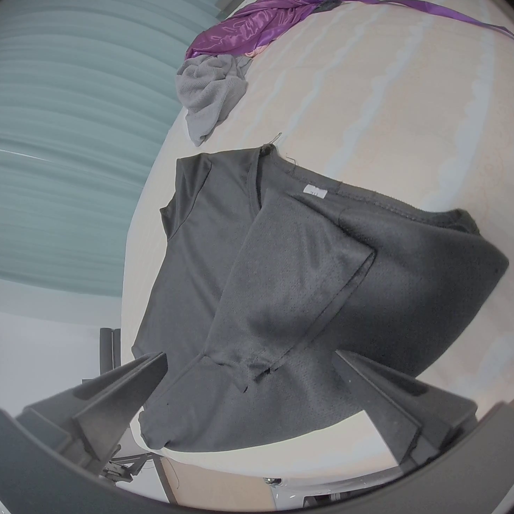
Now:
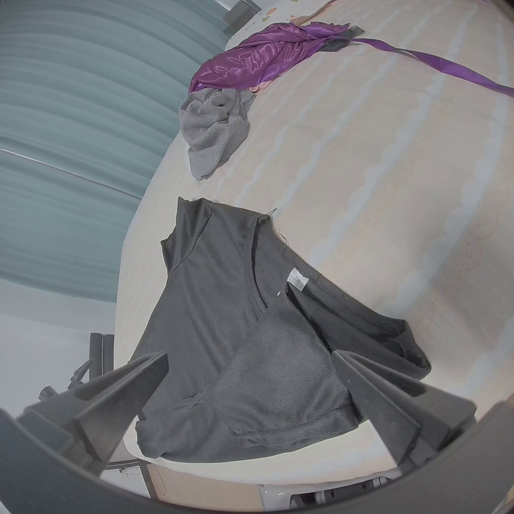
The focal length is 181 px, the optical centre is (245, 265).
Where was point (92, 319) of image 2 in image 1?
[101, 314]
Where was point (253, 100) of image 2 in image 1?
[250, 64]
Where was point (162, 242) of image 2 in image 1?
[162, 210]
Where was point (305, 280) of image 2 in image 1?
[323, 193]
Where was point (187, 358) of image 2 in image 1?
[187, 325]
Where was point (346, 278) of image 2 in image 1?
[374, 179]
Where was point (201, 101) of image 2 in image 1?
[197, 65]
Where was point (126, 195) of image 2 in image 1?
[129, 186]
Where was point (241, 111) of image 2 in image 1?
[238, 73]
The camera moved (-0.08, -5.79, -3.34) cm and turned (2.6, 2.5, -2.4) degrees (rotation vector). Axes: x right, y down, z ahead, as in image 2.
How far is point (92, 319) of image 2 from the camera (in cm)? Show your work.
Same point in image 1: (101, 314)
Lens distortion: too large to triangulate
Estimated depth: about 190.6 cm
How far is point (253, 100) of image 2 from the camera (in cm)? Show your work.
Same point in image 1: (250, 64)
Lens distortion: too large to triangulate
Estimated depth: about 32.3 cm
